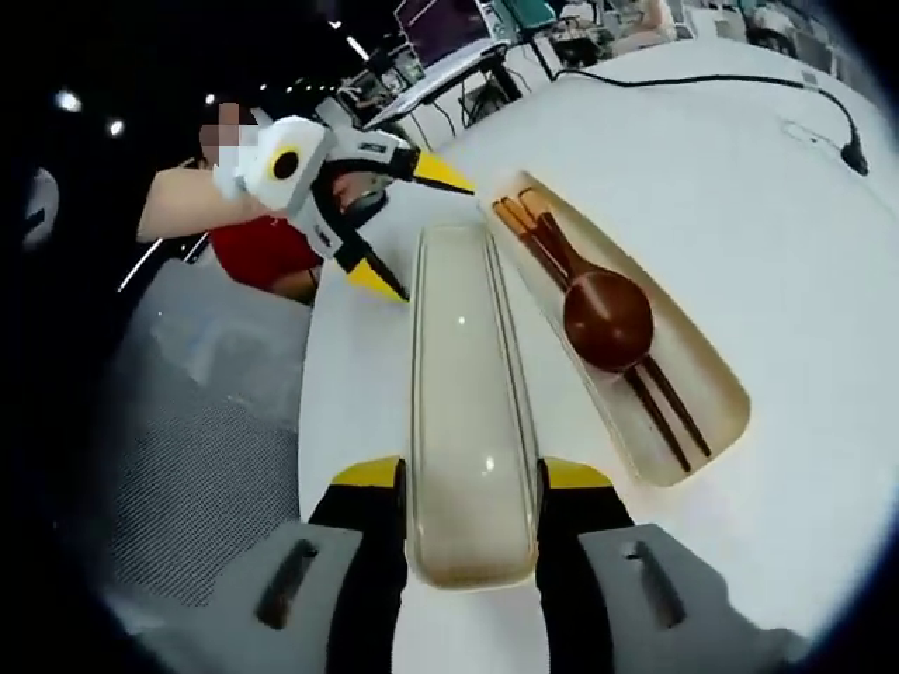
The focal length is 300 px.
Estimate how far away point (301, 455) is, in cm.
23.3
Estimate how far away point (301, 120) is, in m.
0.150
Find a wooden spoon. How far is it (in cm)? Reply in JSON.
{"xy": [607, 322], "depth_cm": 11.1}
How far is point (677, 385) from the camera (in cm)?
10.2
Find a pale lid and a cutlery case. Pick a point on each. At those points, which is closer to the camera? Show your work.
Pale lid: pixel (464, 406), depth ≈ 13.7 cm
Cutlery case: pixel (703, 421), depth ≈ 8.8 cm
Comparison: 8.8 < 13.7
Closer to the camera: cutlery case
